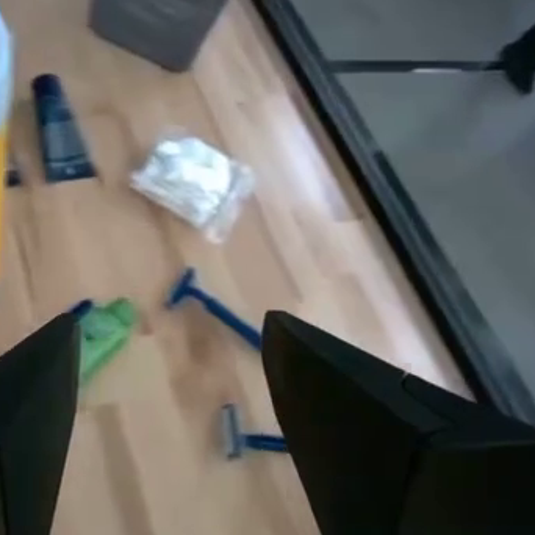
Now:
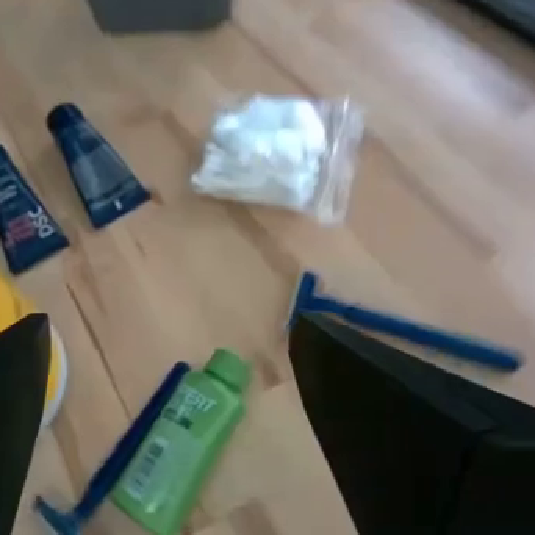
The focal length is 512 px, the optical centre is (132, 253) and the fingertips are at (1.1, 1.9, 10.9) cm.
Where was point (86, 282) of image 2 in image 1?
[28, 218]
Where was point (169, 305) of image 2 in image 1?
[89, 258]
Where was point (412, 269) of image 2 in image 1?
[252, 291]
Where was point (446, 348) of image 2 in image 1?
[258, 343]
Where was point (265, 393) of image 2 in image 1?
[141, 337]
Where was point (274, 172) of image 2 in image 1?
[190, 195]
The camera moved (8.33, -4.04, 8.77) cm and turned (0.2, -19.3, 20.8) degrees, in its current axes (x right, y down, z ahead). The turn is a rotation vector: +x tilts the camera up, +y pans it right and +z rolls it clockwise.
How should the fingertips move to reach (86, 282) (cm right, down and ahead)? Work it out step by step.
Same point in image 1: (28, 218)
Lens distortion: small
With the camera's turn undone = (28, 218) rotated by (-0.2, 19.3, -20.8) degrees = (193, 228)
Shift in x = 193 - 86 = 107 px
Pixels from centre = 193 - 132 = 61 px
Depth = (focal length * move right - pixels from centre * move ahead) / shift = (512 * 8.33 - 61 * 8.77) / 107 = (4264.96 - 534.97) / 107 = 3729.99 / 107 = 34.9 cm
Right of the camera = (x - centre x) * depth / focal length = (86 - 132) * 34.9 / 512 = -3.1 cm
Down from the camera = (y - centre y) * depth / focal length = (282 - 253) * 34.9 / 512 = 2.0 cm
From the fingertips = (right, down, depth) - fingertips = (-3.1, 2.0, 34.9) - (1.1, 1.9, 10.9) = (-4.2, 0.1, 24.0) cm
Would closing now pinch that exact spot? no
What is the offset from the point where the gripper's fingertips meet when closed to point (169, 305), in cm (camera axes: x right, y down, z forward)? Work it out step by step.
Same point in image 1: (89, 258)
Lens distortion: small
With the camera's turn undone = (89, 258) rotated by (-0.2, 19.3, -20.8) degrees = (266, 243)
Shift in x = 266 - 169 = 97 px
Pixels from centre = 266 - 132 = 134 px
Depth = (focal length * move right - pixels from centre * move ahead) / shift = (512 * 8.33 - 134 * 8.77) / 97 = (4264.96 - 1175.18) / 97 = 3089.78 / 97 = 31.9 cm
Right of the camera = (x - centre x) * depth / focal length = (169 - 132) * 31.9 / 512 = 2.3 cm
Down from the camera = (y - centre y) * depth / focal length = (305 - 253) * 31.9 / 512 = 3.2 cm
From the fingertips = (right, down, depth) - fingertips = (2.3, 3.2, 31.9) - (1.1, 1.9, 10.9) = (1.2, 1.3, 21.0) cm
Would closing now pinch that exact spot? no
